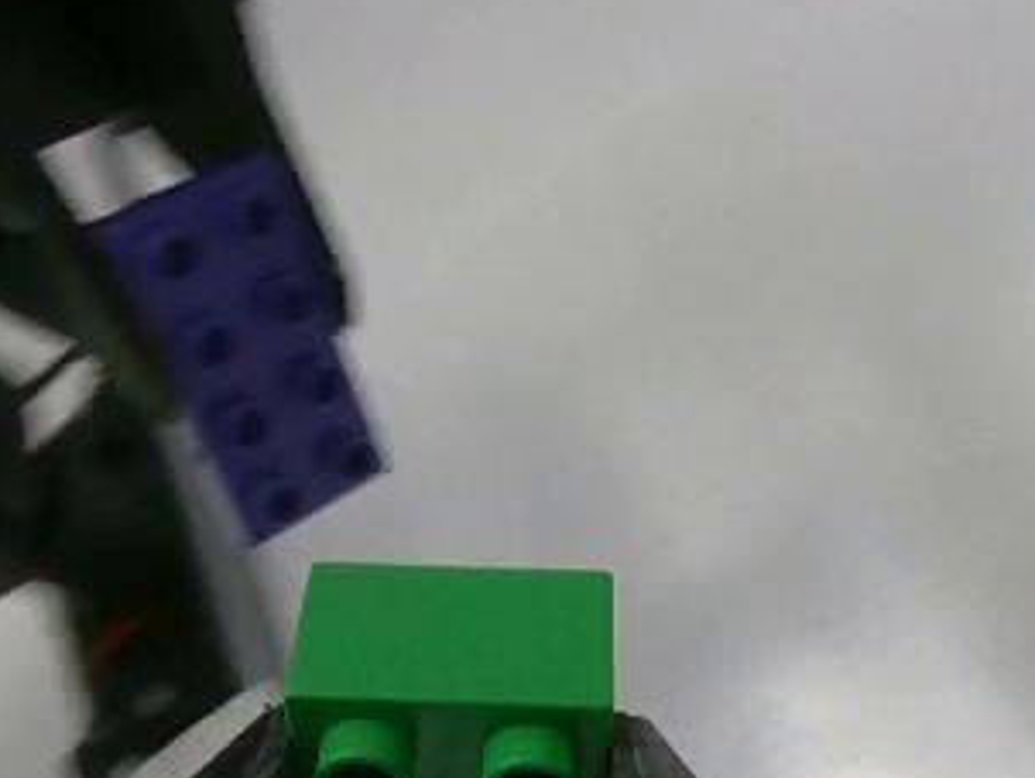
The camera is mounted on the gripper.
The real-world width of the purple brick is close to three centimetres.
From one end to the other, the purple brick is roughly six centimetres.
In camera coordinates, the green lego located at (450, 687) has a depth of thirteen centimetres.
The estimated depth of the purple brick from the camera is twenty-two centimetres.
